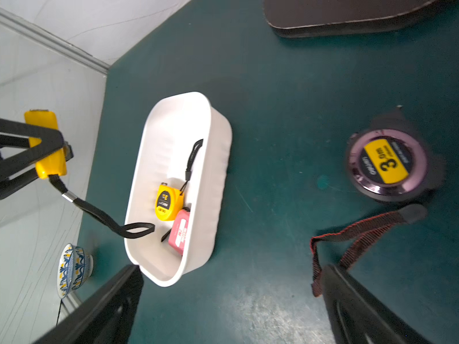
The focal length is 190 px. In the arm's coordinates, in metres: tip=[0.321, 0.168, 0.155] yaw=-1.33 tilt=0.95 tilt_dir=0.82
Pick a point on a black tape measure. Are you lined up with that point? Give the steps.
Black tape measure: at (394, 167)
Spot straight below the gripper: (310, 252)
Offset right in the image ≈ 0.078 m
Offset up in the image ≈ 0.064 m
Image right, in the arm's axes = (cos(yaw), sin(yaw)) = (cos(-1.33), sin(-1.33)) = (0.238, -0.971)
Image up, in the arm's axes = (-sin(yaw), cos(yaw)) = (0.971, 0.238)
Move = offset right · image right + offset up · image up = 0.078 · (0.238, -0.971) + 0.064 · (0.971, 0.238) = (0.081, -0.061) m
Target = tip + move = (0.321, 0.168) + (0.081, -0.061) = (0.402, 0.107) m
Length of the move = √(0.081² + (-0.061)²) = 0.101 m
Lined up (within 0.02 m)? 0.101 ≥ 0.02, so no
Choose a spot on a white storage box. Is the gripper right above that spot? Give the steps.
White storage box: at (184, 119)
Spot straight below the gripper: (310, 252)
Offset right in the image ≈ -0.207 m
Offset up in the image ≈ 0.207 m
Image right, in the arm's axes = (cos(yaw), sin(yaw)) = (cos(-1.33), sin(-1.33)) = (0.238, -0.971)
Image up, in the arm's axes = (-sin(yaw), cos(yaw)) = (0.971, 0.238)
Move = offset right · image right + offset up · image up = -0.207 · (0.238, -0.971) + 0.207 · (0.971, 0.238) = (0.152, 0.250) m
Target = tip + move = (0.321, 0.168) + (0.152, 0.250) = (0.473, 0.418) m
Length of the move = √(0.152² + 0.250²) = 0.293 m
Lined up (within 0.02 m)? 0.293 ≥ 0.02, so no
